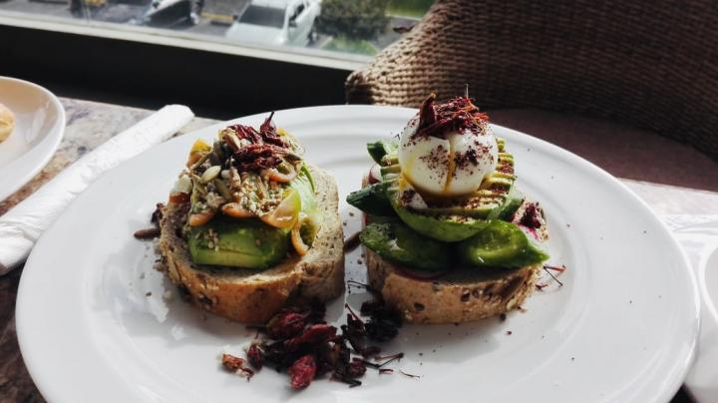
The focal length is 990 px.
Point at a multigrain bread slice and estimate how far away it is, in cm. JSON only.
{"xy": [267, 282], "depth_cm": 47.3}
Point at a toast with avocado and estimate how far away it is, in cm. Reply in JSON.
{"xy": [449, 219], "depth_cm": 46.4}
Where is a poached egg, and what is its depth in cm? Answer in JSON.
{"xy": [448, 158], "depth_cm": 46.8}
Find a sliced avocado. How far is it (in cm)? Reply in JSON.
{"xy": [237, 243], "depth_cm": 47.5}
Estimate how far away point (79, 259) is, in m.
0.48
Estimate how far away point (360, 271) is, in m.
0.51
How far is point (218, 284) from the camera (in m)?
0.47
